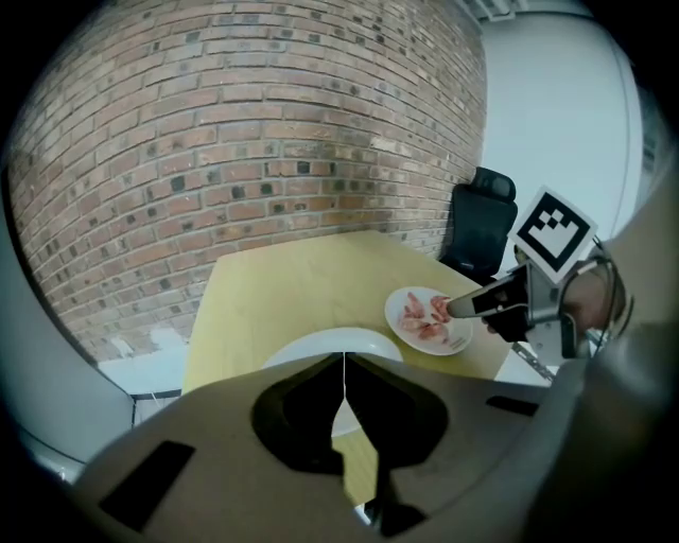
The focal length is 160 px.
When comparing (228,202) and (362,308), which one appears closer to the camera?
(362,308)

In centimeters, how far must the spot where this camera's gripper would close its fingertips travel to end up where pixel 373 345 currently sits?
10.8

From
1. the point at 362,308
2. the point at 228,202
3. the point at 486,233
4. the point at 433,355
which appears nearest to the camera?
the point at 433,355

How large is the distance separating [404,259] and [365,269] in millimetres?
140

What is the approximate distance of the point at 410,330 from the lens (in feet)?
0.75

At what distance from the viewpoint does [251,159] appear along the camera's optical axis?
368 millimetres

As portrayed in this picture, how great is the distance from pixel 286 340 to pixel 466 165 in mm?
1367

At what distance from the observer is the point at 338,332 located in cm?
21.6

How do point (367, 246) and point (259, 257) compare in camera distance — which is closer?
point (259, 257)

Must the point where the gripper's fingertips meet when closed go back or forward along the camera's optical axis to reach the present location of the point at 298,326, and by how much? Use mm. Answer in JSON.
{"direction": "forward", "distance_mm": 132}

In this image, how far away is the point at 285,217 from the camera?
509 millimetres

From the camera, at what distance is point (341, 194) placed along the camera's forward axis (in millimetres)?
556

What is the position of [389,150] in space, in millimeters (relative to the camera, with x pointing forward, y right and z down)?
(540, 194, -502)

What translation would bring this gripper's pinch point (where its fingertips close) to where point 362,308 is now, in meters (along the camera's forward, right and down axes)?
(0.169, 0.028, 0.009)

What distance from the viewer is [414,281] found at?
0.35 meters

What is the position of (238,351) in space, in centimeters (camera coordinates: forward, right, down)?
(19.3, -15.0, 11.3)

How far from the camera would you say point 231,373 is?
0.16 meters

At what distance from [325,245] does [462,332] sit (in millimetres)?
438

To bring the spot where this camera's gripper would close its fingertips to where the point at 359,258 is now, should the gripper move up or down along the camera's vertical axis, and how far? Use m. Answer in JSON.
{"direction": "up", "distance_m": 0.096}

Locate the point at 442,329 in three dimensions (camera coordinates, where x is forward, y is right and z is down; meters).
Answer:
(0.228, 0.164, 0.092)

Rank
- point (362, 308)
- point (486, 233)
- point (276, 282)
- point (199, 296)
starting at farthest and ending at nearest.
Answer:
1. point (486, 233)
2. point (199, 296)
3. point (276, 282)
4. point (362, 308)

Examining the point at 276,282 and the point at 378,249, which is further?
the point at 378,249

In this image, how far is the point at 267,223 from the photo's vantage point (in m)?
0.49

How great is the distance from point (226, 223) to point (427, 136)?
0.93 metres

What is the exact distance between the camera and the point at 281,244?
53.0cm

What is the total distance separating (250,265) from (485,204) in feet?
4.41

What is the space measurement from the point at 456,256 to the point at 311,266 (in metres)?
0.70
